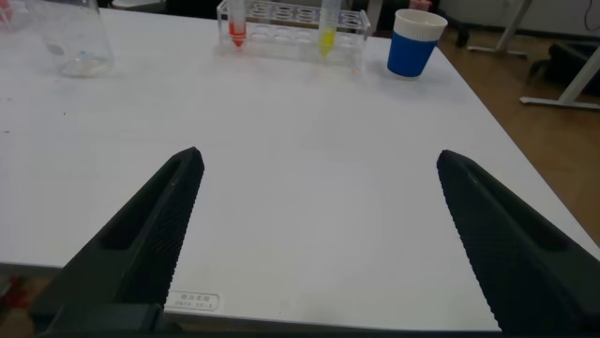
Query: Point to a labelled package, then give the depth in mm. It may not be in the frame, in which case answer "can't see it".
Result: can't see it
